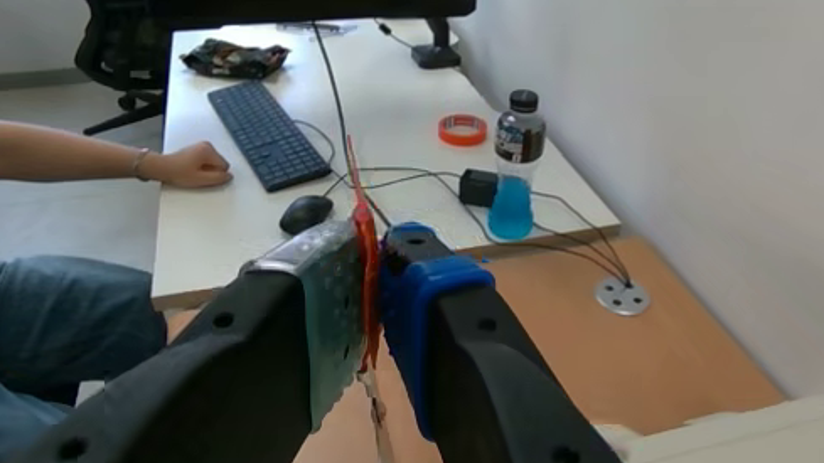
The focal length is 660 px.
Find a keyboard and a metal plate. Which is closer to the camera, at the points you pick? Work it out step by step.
Keyboard: at (268, 138), depth: about 117.2 cm
Metal plate: at (617, 298), depth: about 89.8 cm
Compare the depths: 89.8 < 117.2
Closer to the camera: metal plate
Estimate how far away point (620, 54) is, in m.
1.00
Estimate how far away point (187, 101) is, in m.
1.31
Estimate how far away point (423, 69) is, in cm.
148.0
